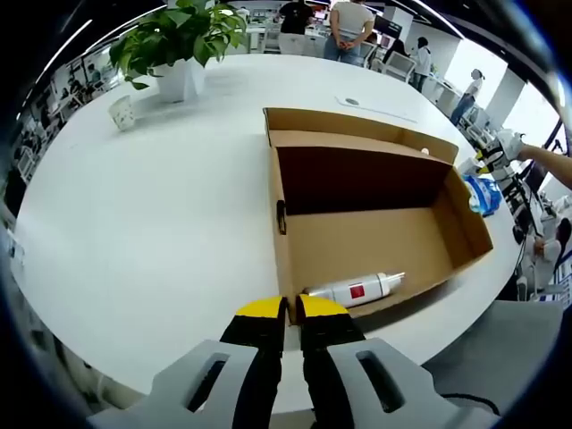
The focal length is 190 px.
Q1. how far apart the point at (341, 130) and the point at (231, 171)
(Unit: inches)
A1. About 8.3 inches apart.

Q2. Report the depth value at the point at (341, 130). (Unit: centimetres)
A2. Estimated at 32.0 centimetres.

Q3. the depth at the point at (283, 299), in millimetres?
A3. That's 106 millimetres.

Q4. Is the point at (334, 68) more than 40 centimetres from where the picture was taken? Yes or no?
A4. yes

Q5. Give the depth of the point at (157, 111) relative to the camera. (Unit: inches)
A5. Estimated at 14.0 inches.

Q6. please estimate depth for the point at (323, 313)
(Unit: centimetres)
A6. Close to 8.7 centimetres.

